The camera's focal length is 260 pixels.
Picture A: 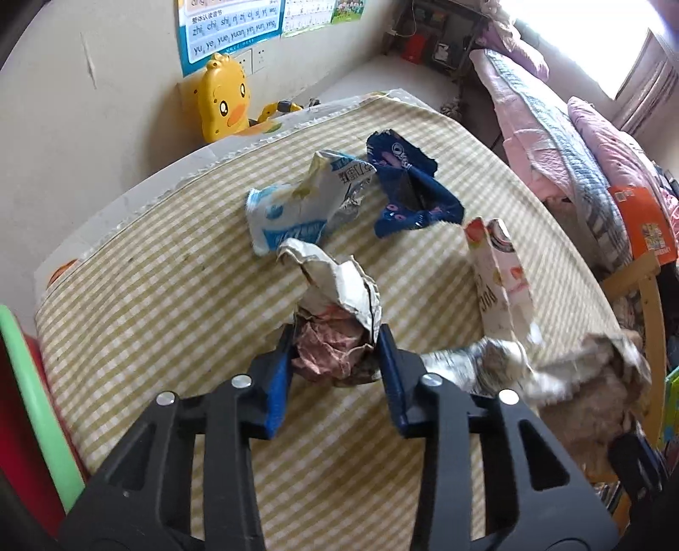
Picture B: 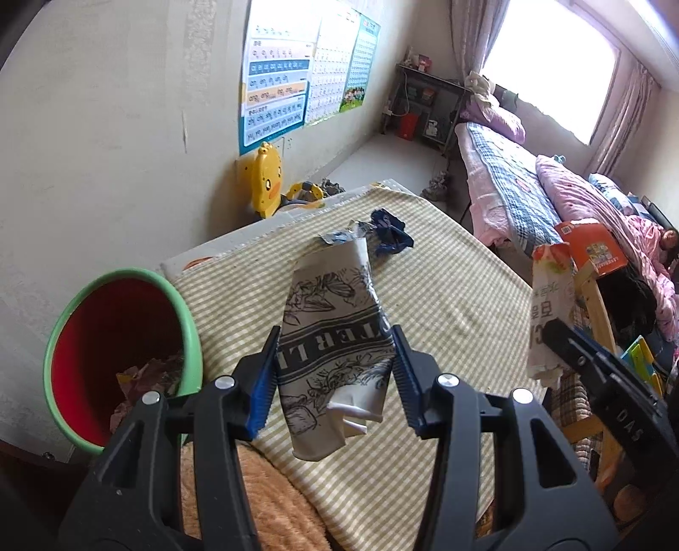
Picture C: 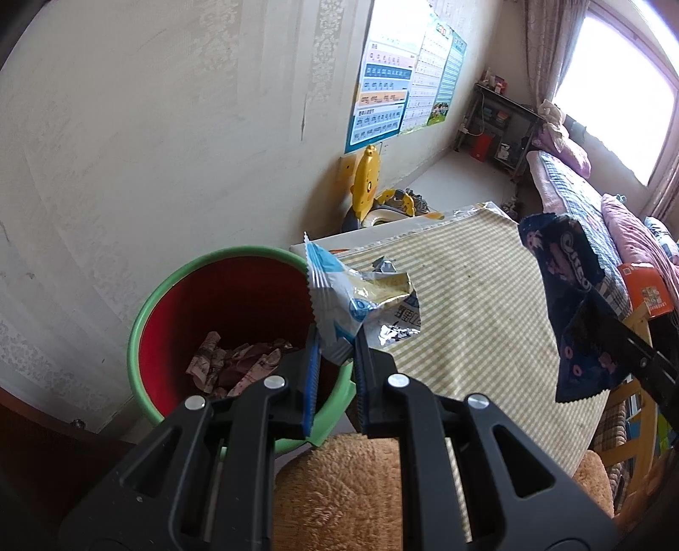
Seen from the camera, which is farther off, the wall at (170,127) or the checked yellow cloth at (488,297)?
The checked yellow cloth.
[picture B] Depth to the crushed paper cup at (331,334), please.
Roughly 9.6 centimetres.
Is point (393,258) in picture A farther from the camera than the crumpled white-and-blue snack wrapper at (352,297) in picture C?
Yes.
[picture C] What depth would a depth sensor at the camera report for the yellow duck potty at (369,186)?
Roughly 77.9 centimetres.
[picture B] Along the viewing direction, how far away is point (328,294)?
Roughly 10.1 centimetres.
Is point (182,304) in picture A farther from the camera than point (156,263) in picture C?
No.
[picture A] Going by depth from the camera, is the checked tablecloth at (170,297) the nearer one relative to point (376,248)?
Yes.
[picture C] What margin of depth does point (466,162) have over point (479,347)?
Roughly 170.7 centimetres.
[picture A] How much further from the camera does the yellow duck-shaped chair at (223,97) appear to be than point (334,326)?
Roughly 33.2 centimetres.
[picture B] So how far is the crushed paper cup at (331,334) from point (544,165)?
Roughly 147.1 centimetres.
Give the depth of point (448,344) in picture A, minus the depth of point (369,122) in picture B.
-169.3 centimetres.
